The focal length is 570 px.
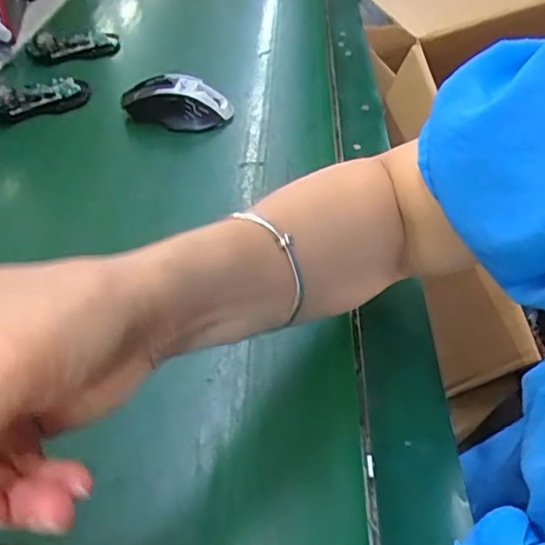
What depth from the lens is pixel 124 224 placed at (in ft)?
2.04

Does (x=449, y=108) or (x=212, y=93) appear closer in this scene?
(x=449, y=108)

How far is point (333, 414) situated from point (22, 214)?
418 millimetres

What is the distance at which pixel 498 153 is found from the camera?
0.26 meters

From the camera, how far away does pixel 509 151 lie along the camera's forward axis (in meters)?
0.25

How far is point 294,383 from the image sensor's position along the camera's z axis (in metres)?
0.36

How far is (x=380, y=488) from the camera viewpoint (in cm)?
31.7

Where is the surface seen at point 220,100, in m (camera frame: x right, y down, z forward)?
(-0.054, -0.180, 0.599)

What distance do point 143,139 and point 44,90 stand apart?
5.24 inches

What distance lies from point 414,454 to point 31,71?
0.63m

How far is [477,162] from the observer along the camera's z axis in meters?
0.26

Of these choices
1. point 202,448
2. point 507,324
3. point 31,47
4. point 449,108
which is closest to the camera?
point 449,108

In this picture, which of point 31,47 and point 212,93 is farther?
point 31,47

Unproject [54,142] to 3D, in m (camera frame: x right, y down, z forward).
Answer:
(-0.225, -0.134, 0.591)

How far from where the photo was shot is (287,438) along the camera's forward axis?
0.34 m

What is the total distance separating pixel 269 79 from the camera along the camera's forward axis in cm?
70.5

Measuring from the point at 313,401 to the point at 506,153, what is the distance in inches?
7.31

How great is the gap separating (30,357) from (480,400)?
1.591 ft

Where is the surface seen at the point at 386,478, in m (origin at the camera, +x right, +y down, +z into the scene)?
(0.063, 0.115, 0.319)

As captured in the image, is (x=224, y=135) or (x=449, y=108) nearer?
(x=449, y=108)

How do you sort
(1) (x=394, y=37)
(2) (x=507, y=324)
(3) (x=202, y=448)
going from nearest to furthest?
1. (3) (x=202, y=448)
2. (2) (x=507, y=324)
3. (1) (x=394, y=37)

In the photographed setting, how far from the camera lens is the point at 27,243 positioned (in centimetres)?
61.4

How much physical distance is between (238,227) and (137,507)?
0.532 feet
